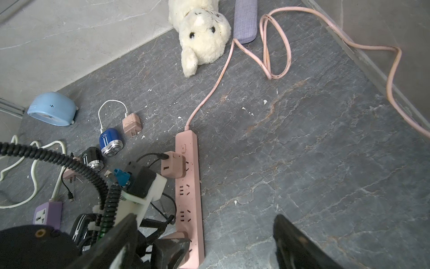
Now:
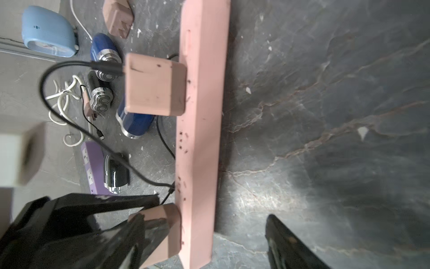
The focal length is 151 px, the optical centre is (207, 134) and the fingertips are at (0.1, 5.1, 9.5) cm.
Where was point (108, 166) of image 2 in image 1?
[82, 225]
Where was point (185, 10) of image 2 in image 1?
[178, 139]
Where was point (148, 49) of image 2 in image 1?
[148, 148]
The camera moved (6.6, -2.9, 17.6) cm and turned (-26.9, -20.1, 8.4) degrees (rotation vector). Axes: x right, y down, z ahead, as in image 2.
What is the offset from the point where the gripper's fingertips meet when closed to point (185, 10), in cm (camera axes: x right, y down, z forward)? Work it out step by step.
In image 1: (178, 139)
Lens distortion: small, but non-square pixels can throw off triangulation
Estimated depth ≈ 12.2 cm
Right of the camera ≈ -1.7 cm
Down from the camera ≈ -9.4 cm
From the fingertips = (right, down, depth) - fingertips = (-1.7, -9.4, 12.2) - (0.1, 5.1, 9.5) = (-1.8, -14.5, 2.7) cm
Between the fingers? no
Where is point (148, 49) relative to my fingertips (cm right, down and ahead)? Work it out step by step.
In image 1: (148, 148)
Lens distortion: small
Without the rotation = (148, 148) rotated by (26.9, 20.1, -8.4) degrees = (200, 80)
Parallax in x = 200 - 148 = 52 px
Pixels from centre = 200 - 207 = -7 px
Depth = (focal length · move right - pixels from centre · move ahead) / parallax = (151 · 6.6 - (-7) · 17.6) / 52 = (996.6 - (-123.2)) / 52 = 1119.8 / 52 = 21.5 cm
Right of the camera ≈ -8.3 cm
Down from the camera ≈ -11.3 cm
From the fingertips = (right, down, depth) - fingertips = (-8.3, -11.3, 21.5) - (0.1, 5.1, 9.5) = (-8.4, -16.4, 12.0) cm
Between the fingers? no
